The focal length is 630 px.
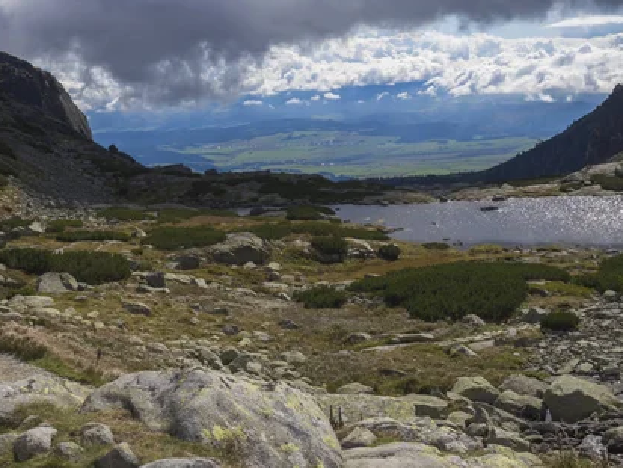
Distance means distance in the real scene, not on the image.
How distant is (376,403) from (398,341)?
346 inches

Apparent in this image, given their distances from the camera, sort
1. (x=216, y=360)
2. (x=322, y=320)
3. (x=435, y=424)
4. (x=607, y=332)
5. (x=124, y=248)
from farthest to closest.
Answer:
(x=124, y=248) > (x=322, y=320) > (x=607, y=332) > (x=216, y=360) > (x=435, y=424)

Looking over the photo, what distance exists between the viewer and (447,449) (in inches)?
440

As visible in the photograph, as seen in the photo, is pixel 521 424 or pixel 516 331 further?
pixel 516 331

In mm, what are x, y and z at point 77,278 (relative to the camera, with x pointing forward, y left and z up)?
(30098, 10927, -2105)

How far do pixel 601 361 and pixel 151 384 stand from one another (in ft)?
49.8

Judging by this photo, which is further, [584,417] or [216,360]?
[216,360]

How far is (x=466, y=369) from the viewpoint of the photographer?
19.8 metres

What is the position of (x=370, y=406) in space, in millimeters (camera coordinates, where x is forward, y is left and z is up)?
(14956, -1410, -4134)

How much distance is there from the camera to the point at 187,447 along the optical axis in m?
8.58

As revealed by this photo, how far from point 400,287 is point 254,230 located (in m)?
22.4

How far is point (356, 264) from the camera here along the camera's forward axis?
1787 inches

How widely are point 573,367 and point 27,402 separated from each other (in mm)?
16104

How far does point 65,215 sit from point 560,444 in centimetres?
5942

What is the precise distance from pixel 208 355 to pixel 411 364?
6.46 metres

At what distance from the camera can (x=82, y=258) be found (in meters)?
32.3

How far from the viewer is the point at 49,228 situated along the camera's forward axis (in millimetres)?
49108

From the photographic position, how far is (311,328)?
26.1 meters

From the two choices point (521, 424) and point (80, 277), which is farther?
point (80, 277)

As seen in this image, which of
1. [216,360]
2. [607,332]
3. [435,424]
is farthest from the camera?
[607,332]

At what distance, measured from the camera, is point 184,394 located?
9716 mm

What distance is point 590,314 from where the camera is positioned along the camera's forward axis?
26.3 metres

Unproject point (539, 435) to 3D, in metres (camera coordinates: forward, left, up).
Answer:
(14.40, -5.31, -4.70)
